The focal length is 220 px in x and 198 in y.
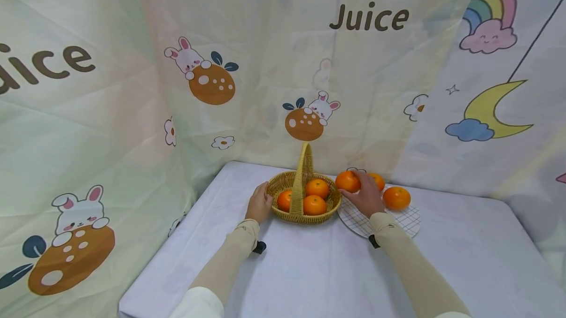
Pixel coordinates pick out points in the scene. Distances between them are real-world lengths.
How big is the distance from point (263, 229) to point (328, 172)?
1.122 feet

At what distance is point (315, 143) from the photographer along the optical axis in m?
0.765

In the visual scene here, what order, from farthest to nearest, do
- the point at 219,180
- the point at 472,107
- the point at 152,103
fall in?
1. the point at 219,180
2. the point at 472,107
3. the point at 152,103

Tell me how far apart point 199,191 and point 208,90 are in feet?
1.381

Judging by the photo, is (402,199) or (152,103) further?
(402,199)

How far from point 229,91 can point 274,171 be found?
0.382 m

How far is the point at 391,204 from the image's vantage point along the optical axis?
683mm

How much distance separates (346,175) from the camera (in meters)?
0.646

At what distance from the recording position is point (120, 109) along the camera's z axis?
41.5 centimetres

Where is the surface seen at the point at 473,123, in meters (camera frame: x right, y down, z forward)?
(0.518, -0.106, 0.594)

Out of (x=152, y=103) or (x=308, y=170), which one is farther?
(x=308, y=170)

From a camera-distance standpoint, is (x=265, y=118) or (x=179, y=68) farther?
(x=265, y=118)

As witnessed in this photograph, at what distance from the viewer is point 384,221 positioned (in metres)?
0.502

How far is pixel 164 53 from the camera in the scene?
0.561 meters

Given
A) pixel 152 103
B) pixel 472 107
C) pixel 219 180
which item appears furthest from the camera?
pixel 219 180

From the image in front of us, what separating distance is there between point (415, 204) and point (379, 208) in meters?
0.243

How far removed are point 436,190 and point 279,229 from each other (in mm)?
586

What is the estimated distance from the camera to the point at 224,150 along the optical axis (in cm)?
87.9

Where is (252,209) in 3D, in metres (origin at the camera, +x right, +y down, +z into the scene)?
(-0.086, 0.158, 0.613)

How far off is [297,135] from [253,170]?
246 millimetres

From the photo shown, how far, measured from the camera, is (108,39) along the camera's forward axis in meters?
0.368

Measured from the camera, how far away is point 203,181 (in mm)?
865

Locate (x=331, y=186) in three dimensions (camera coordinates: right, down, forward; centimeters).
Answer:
(16.4, 10.3, 75.0)
